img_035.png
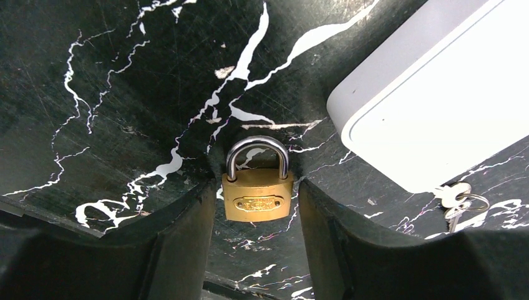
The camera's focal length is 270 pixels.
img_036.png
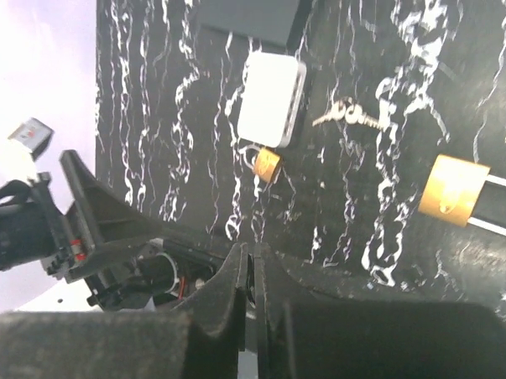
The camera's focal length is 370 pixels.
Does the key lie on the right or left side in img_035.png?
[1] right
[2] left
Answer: [1]
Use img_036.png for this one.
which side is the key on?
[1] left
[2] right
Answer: [2]
